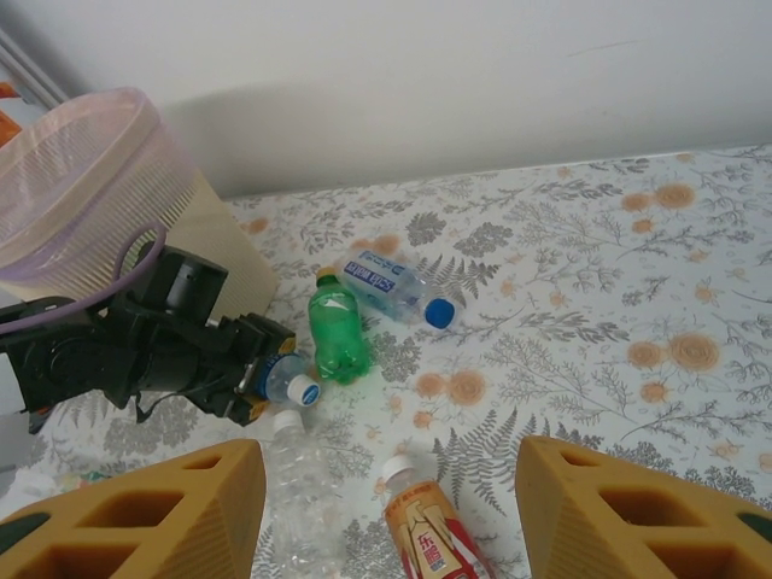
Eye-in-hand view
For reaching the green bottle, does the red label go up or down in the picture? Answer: up
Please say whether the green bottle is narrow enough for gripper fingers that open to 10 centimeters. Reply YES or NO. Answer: YES
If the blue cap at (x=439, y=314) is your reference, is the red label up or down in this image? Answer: down
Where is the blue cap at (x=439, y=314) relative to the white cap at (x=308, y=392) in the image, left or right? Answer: right
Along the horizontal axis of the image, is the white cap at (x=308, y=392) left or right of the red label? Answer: left
